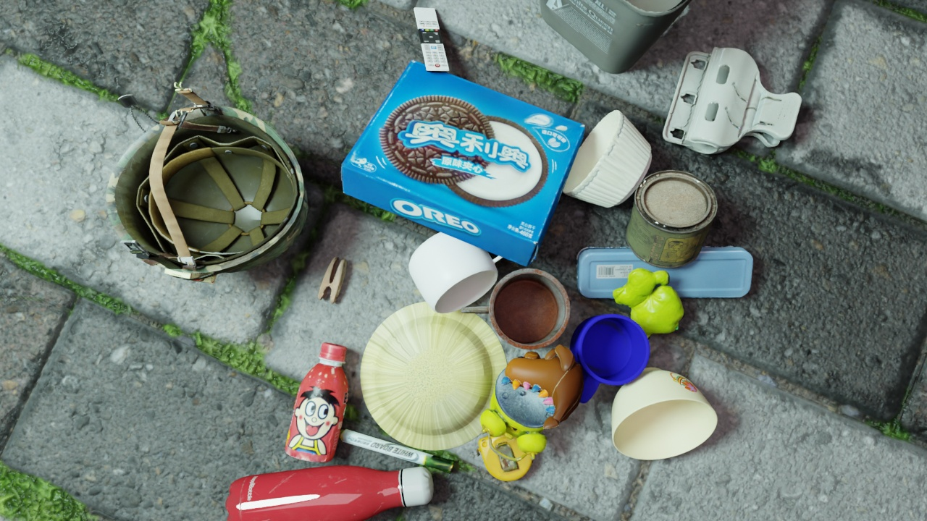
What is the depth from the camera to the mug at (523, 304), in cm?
78.4
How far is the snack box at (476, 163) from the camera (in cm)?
78.9
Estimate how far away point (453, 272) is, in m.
0.76
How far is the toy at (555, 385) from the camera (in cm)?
72.7
